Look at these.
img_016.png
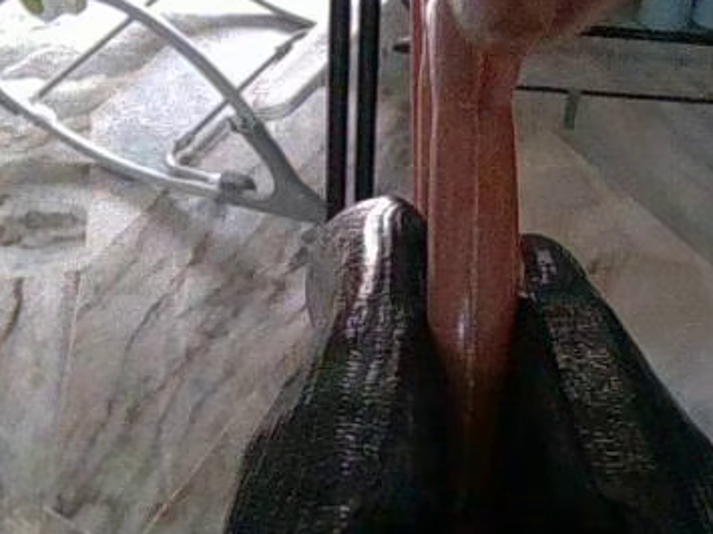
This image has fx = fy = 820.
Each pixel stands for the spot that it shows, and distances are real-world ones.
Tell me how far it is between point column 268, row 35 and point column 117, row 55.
24.7 cm.
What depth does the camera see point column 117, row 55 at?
134.4 cm.
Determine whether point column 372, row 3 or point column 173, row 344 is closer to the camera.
Point column 372, row 3.
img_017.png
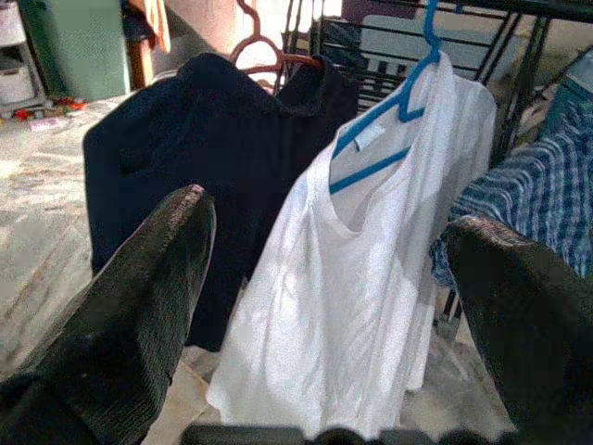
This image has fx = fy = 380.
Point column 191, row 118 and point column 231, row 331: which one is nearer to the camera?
Point column 191, row 118.
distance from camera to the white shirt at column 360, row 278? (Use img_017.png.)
45.4 cm.
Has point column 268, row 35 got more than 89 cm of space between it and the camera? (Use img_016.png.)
Yep.
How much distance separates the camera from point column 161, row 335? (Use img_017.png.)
6.9 cm.
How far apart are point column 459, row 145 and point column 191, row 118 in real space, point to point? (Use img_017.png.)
33.3 cm.
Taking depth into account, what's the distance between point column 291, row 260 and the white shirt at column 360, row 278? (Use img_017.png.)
10.1 cm.
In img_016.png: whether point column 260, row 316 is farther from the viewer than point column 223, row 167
Nope.
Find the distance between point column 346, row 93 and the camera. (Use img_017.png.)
53.4 cm.
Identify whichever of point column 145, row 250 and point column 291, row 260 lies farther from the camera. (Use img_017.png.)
Point column 291, row 260.
